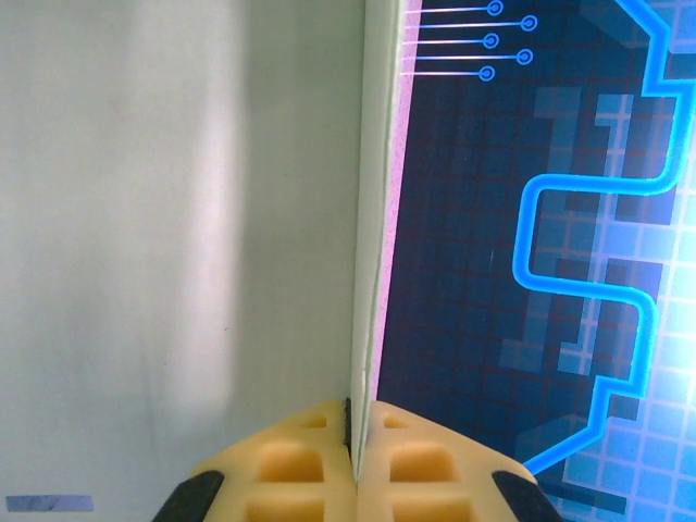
Question: Please verify whether the lens is less than 90 cm from pixel (517, 331).
Answer: Yes

Question: Taking 80 cm as the threshold, is pixel (498, 100) beyond it from the camera?
Answer: No

Question: I'd like the distance from the camera to pixel (502, 367). Measure in centimetres. Digits only.
Answer: 50.3

Question: Calculate the distance from pixel (498, 100) to pixel (502, 367). Measure in centimetres. Digits only.
Answer: 31.1

